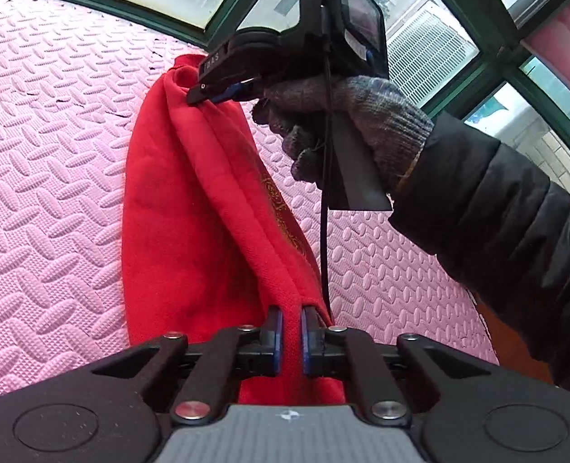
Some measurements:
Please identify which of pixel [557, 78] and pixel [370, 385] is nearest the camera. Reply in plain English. Between pixel [557, 78] and pixel [370, 385], the one that comes first in depth is pixel [370, 385].
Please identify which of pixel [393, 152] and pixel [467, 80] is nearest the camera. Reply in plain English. Between pixel [393, 152] and pixel [467, 80], the one that comes first in depth is pixel [393, 152].
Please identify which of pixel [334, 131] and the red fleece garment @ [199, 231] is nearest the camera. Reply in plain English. Between pixel [334, 131] and the red fleece garment @ [199, 231], the one that comes first in depth is pixel [334, 131].
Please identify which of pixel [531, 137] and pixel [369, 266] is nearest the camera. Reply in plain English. Between pixel [531, 137] and pixel [369, 266], the one that comes first in depth is pixel [369, 266].
